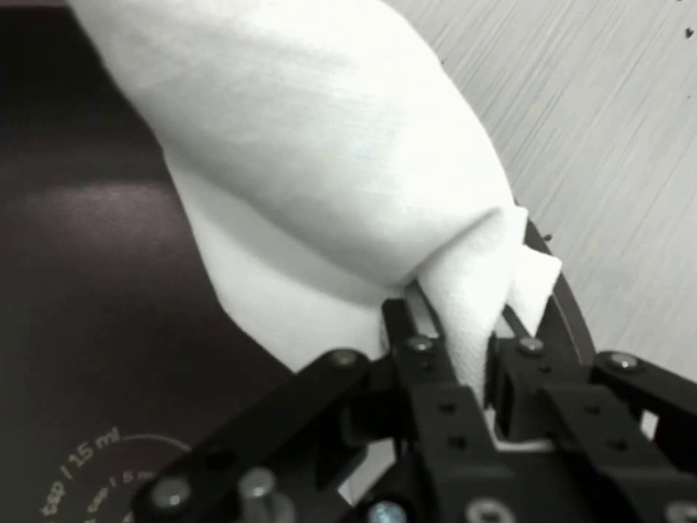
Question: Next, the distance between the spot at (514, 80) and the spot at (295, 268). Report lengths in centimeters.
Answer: 13.9

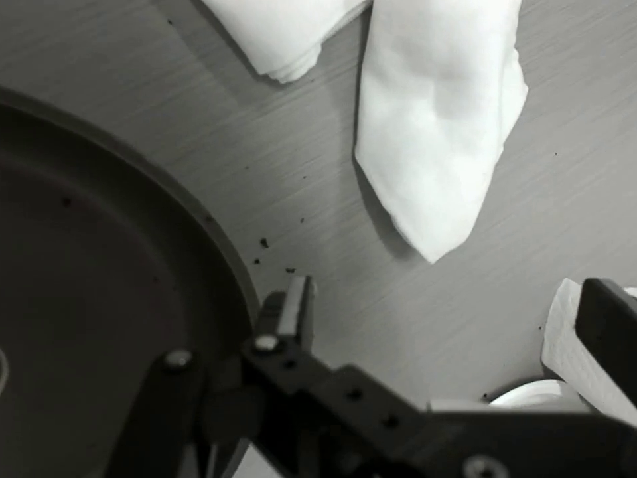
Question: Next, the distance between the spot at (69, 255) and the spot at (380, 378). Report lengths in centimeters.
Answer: 24.9

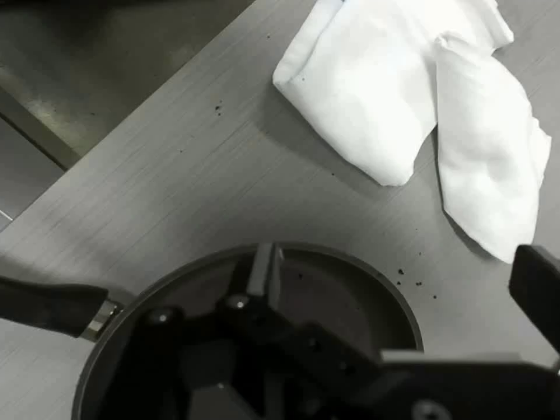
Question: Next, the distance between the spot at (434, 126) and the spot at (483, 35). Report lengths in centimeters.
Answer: 9.2

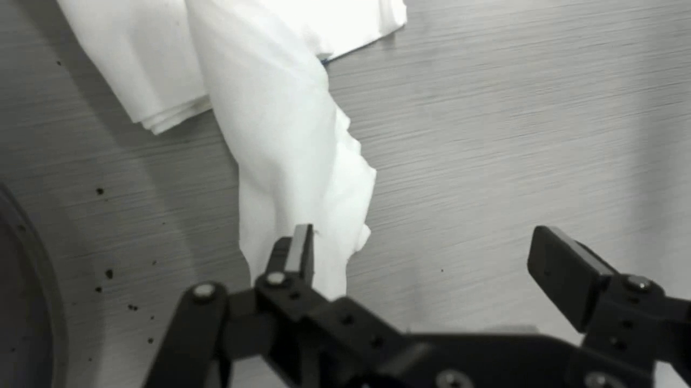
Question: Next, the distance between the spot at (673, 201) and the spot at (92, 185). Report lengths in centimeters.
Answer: 48.3

